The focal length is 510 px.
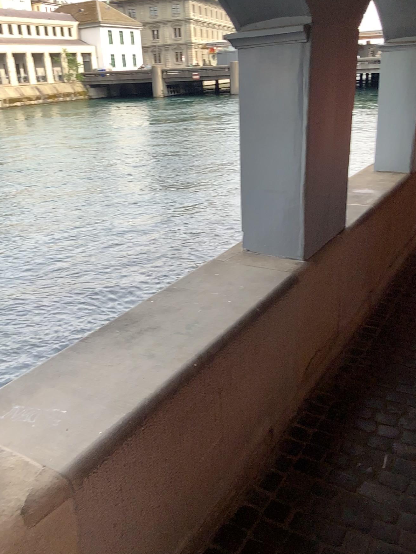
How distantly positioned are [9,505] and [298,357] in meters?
1.40

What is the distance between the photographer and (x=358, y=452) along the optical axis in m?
2.11

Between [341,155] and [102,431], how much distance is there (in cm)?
164

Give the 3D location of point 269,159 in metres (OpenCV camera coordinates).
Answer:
(0.27, -0.51, 2.22)

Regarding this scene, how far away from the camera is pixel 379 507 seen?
1.84 m

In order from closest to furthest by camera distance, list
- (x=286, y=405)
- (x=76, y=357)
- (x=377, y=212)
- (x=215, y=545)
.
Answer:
(x=76, y=357)
(x=215, y=545)
(x=286, y=405)
(x=377, y=212)

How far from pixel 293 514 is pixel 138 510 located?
28.7 inches

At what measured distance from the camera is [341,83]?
2132 mm

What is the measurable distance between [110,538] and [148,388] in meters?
0.37

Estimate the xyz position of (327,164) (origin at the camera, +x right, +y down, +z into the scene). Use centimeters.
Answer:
(52, -49, 221)

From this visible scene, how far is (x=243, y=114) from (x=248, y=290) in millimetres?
831

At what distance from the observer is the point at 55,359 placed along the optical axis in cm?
161

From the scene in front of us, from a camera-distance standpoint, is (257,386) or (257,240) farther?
(257,240)

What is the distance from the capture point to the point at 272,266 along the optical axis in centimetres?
218

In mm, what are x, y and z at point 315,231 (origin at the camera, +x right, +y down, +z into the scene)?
(479, -205, 2276)

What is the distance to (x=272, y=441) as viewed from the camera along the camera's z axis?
6.80 feet

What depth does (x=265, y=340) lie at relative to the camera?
185 centimetres

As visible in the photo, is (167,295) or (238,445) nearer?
(238,445)

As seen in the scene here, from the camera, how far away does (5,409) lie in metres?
1.32

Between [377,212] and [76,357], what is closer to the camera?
[76,357]

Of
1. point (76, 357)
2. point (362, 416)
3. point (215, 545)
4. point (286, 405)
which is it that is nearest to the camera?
point (76, 357)

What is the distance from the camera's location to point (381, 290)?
10.5ft

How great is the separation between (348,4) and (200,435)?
1741 mm
